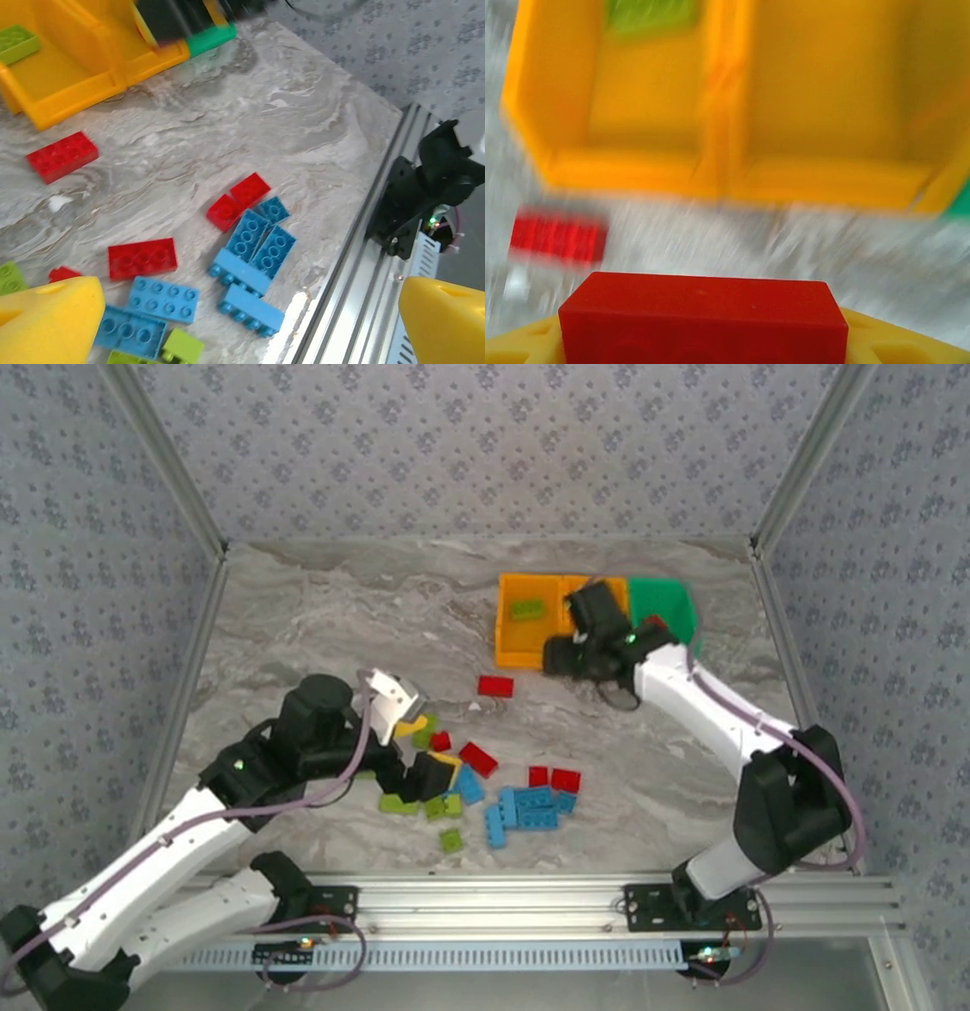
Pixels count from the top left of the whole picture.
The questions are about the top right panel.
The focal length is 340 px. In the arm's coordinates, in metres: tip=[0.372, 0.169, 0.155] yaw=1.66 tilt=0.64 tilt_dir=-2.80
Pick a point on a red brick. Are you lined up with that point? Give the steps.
Red brick: at (702, 339)
Spot straight below the gripper: (697, 329)
Error right in the picture ~ 0.006 m
Error up in the picture ~ 0.003 m
Picture right, in the arm's axes = (cos(yaw), sin(yaw)) = (cos(1.66), sin(1.66)) = (-0.089, 0.996)
Picture up, in the arm's axes = (-sin(yaw), cos(yaw)) = (-0.996, -0.089)
Move = error right * picture right + error up * picture up = 0.006 * (-0.089, 0.996) + 0.003 * (-0.996, -0.089) = (-0.004, 0.006) m
New position = tip + move = (0.372, 0.169) + (-0.004, 0.006) = (0.368, 0.175) m
Length of the move = sqrt((-0.004)**2 + 0.006**2) = 0.007 m
Lined up (within 0.02 m)? 0.007 < 0.02, so yes
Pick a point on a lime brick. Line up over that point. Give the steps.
Lime brick: at (649, 8)
Spot straight below the gripper: (697, 329)
Error right in the picture ~ -0.049 m
Error up in the picture ~ 0.192 m
Picture right, in the arm's axes = (cos(yaw), sin(yaw)) = (cos(1.66), sin(1.66)) = (-0.089, 0.996)
Picture up, in the arm's axes = (-sin(yaw), cos(yaw)) = (-0.996, -0.089)
Move = error right * picture right + error up * picture up = -0.049 * (-0.089, 0.996) + 0.192 * (-0.996, -0.089) = (-0.187, -0.066) m
New position = tip + move = (0.372, 0.169) + (-0.187, -0.066) = (0.185, 0.103) m
Length of the move = sqrt((-0.187)**2 + (-0.066)**2) = 0.198 m
Lined up before moving (within 0.02 m)? 0.198 >= 0.02, so no
